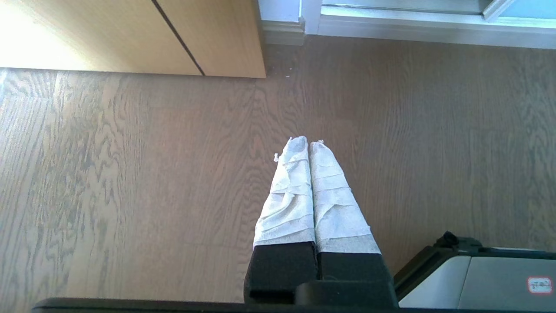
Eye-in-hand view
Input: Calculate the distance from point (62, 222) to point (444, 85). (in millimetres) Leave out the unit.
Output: 1020
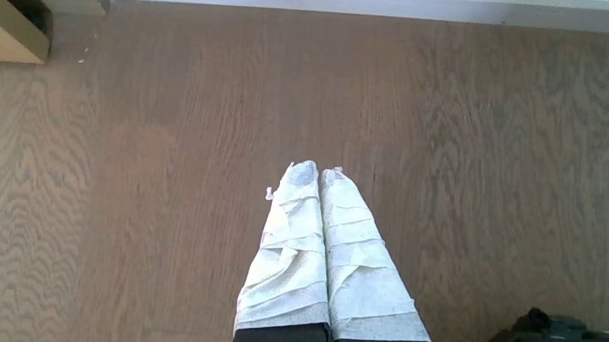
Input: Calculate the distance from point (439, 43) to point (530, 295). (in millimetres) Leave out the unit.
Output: 434
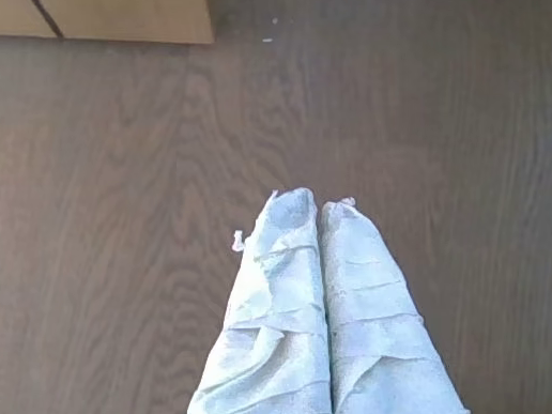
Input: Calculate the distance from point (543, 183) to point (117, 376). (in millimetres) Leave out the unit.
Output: 465
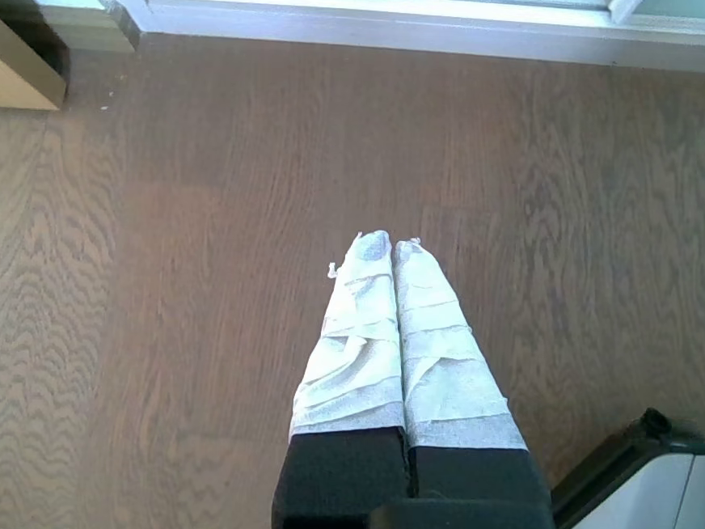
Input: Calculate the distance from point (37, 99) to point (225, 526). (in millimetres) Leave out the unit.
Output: 612
